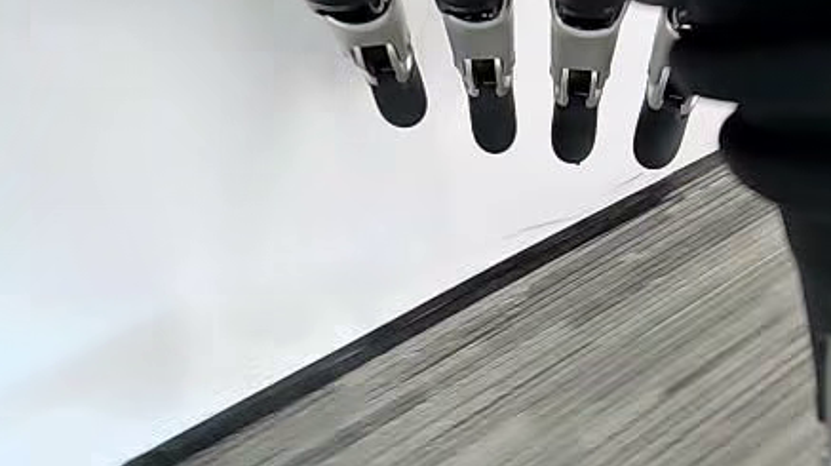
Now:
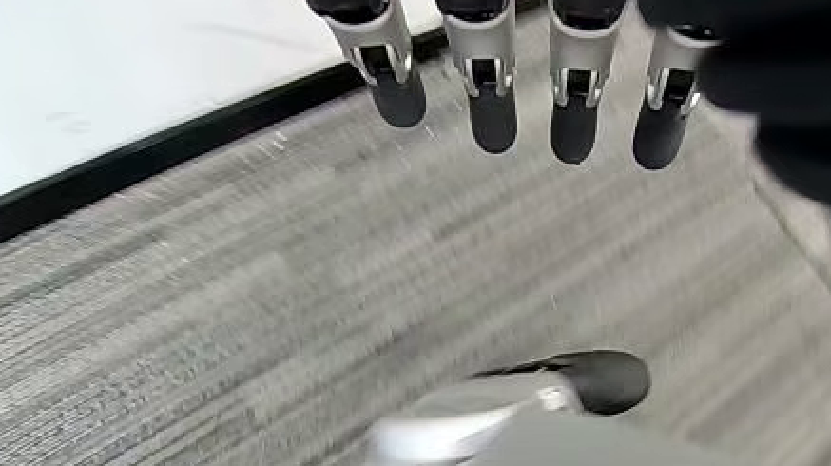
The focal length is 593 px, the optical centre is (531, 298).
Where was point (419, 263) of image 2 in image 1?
[653, 423]
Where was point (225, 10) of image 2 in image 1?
[532, 204]
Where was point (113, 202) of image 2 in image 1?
[381, 361]
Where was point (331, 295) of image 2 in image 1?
[577, 457]
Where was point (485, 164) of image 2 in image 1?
[710, 316]
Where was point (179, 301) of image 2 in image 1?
[444, 464]
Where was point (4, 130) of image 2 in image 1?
[331, 317]
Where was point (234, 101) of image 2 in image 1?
[491, 263]
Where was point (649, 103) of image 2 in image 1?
on the gripper
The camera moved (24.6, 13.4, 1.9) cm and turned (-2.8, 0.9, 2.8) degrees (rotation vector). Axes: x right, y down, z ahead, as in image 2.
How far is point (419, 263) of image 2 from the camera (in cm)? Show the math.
In image 1: (653, 423)
Lens distortion: small
Corrected for the turn = (653, 423) rotated by (2.8, -0.9, -2.8) degrees = (647, 387)
Parallax in x = 647 - 419 = 228 px
Pixels from centre = 647 - 531 = 116 px
Depth = (focal length · move right - pixels from centre · move ahead) / parallax = (593 · 24.6 - 116 · 1.9) / 228 = (14587.8 - 220.4) / 228 = 14367.4 / 228 = 63.0 cm
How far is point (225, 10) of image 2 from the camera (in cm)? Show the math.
In image 1: (532, 204)
Lens distortion: small
Corrected for the turn = (532, 204) rotated by (2.8, -0.9, -2.8) degrees = (517, 174)
Parallax in x = 517 - 225 = 292 px
Pixels from centre = 517 - 531 = -14 px
Depth = (focal length · move right - pixels from centre · move ahead) / parallax = (593 · 24.6 - (-14) · 1.9) / 292 = (14587.8 - (-26.6)) / 292 = 14614.4 / 292 = 50.0 cm
